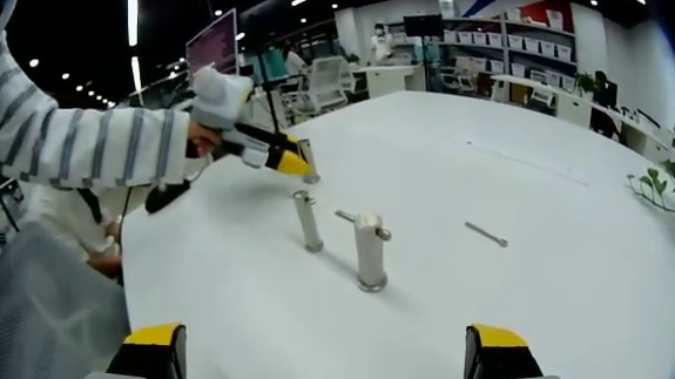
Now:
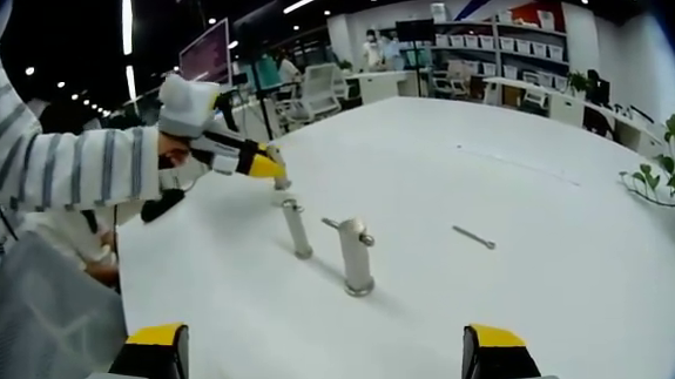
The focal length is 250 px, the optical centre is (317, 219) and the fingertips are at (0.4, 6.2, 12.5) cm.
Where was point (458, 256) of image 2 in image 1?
[469, 253]
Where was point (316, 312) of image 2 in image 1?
[327, 308]
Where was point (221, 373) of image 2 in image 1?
[219, 372]
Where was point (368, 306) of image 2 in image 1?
[378, 303]
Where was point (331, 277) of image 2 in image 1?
[343, 272]
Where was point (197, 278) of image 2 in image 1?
[203, 271]
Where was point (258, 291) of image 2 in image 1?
[267, 285]
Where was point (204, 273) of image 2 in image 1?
[210, 266]
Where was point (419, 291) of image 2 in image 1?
[431, 288]
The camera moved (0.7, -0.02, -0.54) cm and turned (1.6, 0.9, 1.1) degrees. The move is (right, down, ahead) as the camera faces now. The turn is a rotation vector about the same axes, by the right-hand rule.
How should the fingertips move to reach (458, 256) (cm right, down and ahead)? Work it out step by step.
Same point in image 1: (469, 253)
Lens distortion: too large to triangulate
Depth ≈ 20.8 cm
Right of the camera ≈ 13.3 cm
Down from the camera ≈ 3.5 cm
From the fingertips = (right, down, depth) - fingertips = (13.3, 3.5, 20.8) - (0.4, 6.2, 12.5) = (12.9, -2.7, 8.3) cm
If I closed now, would that point be between the fingertips? no
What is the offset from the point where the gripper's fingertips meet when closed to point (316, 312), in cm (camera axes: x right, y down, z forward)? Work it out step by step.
Same point in image 1: (327, 308)
Lens distortion: small
Without the rotation = (327, 308) rotated by (-1.6, -0.9, -1.1) degrees = (325, 316)
Shift in x = 325 - 316 = 9 px, too small to triangulate
Depth ≈ 19.4 cm
Right of the camera ≈ -0.1 cm
Down from the camera ≈ 7.6 cm
From the fingertips = (right, down, depth) - fingertips = (-0.1, 7.6, 19.4) - (0.4, 6.2, 12.5) = (-0.5, 1.4, 6.9) cm
If I closed now, would that point be between the fingertips? no
